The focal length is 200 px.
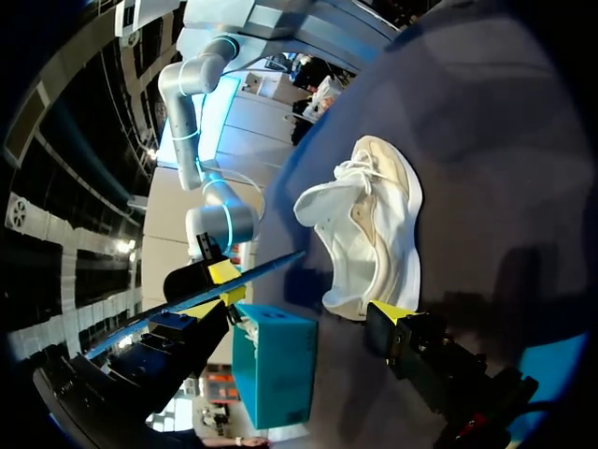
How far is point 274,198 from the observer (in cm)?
93.4

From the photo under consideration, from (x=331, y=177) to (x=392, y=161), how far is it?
0.25m

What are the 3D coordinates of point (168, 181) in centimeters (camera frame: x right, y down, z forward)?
(-146.8, -54.1, 186.9)

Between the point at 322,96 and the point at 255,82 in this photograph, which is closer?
the point at 322,96

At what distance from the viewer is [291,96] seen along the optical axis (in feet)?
8.64

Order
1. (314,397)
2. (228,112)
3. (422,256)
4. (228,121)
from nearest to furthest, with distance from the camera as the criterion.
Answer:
(422,256)
(314,397)
(228,112)
(228,121)

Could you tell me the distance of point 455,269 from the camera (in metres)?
0.17

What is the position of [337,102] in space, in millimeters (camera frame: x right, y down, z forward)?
(125, -389, 508)

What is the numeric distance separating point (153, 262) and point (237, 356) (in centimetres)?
187.7

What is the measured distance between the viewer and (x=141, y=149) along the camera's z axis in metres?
4.67

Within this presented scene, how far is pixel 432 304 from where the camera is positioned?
19.3 cm

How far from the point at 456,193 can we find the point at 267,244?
798 millimetres

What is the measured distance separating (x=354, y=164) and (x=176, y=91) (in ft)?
1.77

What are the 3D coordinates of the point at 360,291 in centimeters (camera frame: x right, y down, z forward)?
(8.0, 7.8, 23.2)

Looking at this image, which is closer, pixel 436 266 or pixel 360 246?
pixel 436 266

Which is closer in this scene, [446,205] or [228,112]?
[446,205]

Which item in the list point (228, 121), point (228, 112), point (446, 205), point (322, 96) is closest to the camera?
point (446, 205)

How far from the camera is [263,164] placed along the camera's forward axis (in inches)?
93.04

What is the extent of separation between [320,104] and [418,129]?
7.527 ft

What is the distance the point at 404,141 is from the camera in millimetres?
276

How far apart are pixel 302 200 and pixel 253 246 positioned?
1.71 metres

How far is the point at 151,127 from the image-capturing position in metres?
4.59

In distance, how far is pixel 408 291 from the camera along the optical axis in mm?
206
